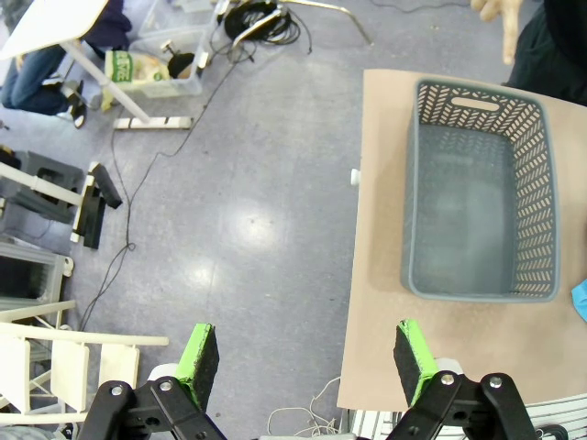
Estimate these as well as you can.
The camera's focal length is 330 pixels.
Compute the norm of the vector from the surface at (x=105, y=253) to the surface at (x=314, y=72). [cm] 142 centimeters
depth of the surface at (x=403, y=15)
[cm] 157 centimeters
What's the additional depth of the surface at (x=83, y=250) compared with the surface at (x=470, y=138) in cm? 106 centimeters
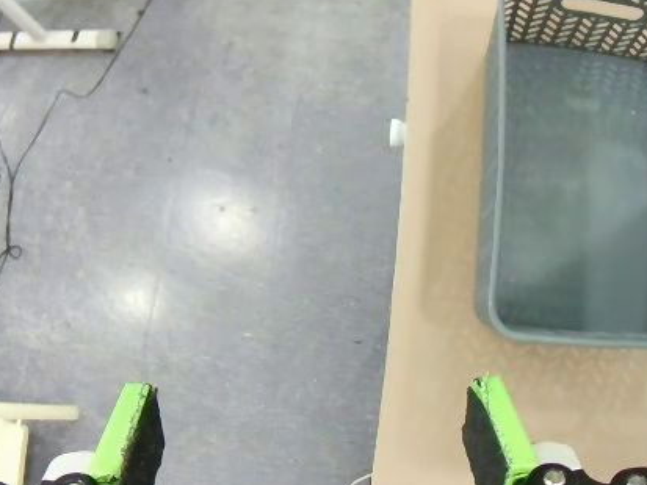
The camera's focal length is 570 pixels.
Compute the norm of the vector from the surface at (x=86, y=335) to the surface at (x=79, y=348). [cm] 4 centimeters
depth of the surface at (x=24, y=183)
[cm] 151 centimeters
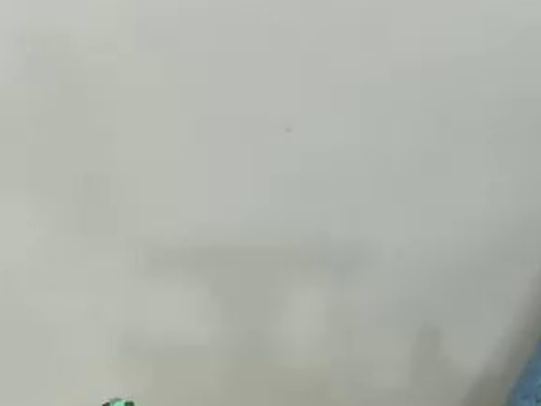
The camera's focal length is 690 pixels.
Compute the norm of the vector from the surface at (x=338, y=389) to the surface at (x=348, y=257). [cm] 5 centimeters
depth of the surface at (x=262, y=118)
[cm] 25 centimeters
